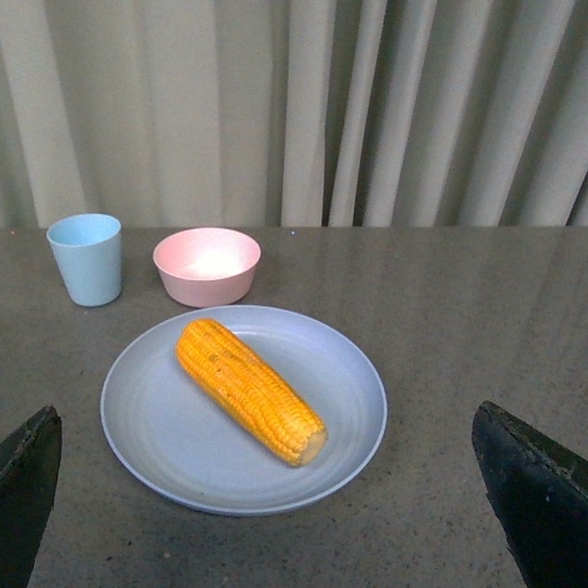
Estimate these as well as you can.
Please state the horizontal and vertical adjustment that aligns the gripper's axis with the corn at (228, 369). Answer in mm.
left: 6 millimeters, then down: 166 millimeters
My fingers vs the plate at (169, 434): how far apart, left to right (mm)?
left: 51 millimeters
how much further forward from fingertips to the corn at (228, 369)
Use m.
0.234 meters
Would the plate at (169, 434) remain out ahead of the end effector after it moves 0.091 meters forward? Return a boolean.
true
